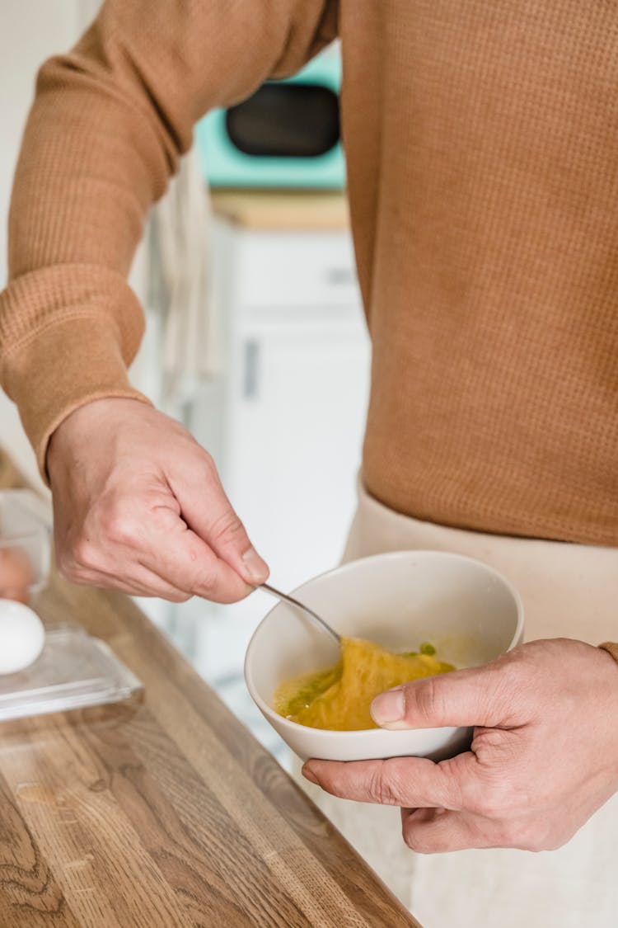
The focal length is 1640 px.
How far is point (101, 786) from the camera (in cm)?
91.4
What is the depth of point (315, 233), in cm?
233.6
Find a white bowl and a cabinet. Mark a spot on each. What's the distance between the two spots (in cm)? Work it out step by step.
White bowl: pixel (397, 626), depth ~ 98.9 cm
Cabinet: pixel (283, 414), depth ~ 241.4 cm
Gap in the image plane ~ 19.4 cm
Depth gap = 241.4 - 98.9 = 142.5 cm
Distance = sqrt(gap in the image plane**2 + depth gap**2) = sqrt(19.4**2 + 142.5**2) = 143.8 cm
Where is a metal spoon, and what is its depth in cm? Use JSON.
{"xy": [303, 608], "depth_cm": 92.1}
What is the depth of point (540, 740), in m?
0.808
